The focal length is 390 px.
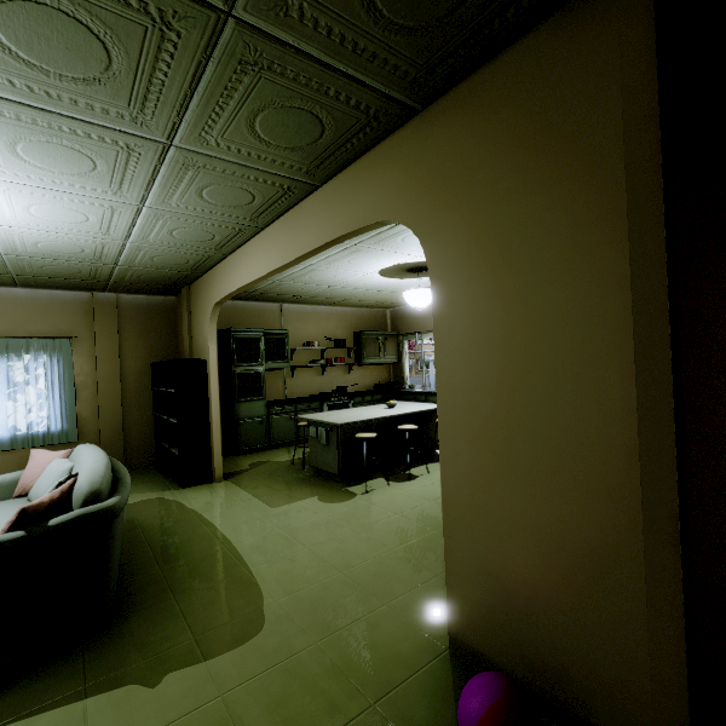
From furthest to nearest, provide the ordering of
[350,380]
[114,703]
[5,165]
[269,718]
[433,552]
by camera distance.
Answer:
[350,380]
[433,552]
[5,165]
[114,703]
[269,718]

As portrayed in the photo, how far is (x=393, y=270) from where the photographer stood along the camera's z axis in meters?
5.50

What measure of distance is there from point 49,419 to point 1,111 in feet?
16.7

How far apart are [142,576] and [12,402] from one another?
4.19 m

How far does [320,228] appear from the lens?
2.86 meters

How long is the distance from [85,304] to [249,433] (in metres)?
3.25

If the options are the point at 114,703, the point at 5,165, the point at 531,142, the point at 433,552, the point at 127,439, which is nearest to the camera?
the point at 531,142

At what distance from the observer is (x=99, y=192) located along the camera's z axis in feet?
9.05

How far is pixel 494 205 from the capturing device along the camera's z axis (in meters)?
1.71

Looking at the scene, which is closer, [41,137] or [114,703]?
[114,703]

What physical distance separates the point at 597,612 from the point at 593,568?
16cm

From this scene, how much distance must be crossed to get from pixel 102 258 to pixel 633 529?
5120mm

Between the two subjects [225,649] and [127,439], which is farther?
[127,439]

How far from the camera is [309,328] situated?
830cm

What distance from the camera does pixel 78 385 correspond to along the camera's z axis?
231 inches

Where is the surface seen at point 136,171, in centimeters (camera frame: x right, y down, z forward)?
(-145, -122, 248)

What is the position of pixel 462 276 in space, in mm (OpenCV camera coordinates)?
(480, -416, 1856)

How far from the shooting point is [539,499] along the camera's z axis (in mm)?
1593

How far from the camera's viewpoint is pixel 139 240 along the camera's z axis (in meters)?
3.76

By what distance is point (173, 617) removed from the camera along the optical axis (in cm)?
240

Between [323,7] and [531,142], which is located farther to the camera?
[531,142]

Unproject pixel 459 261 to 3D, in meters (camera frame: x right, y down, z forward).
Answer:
(0.47, -0.49, 1.87)

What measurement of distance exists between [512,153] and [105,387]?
6.51 metres
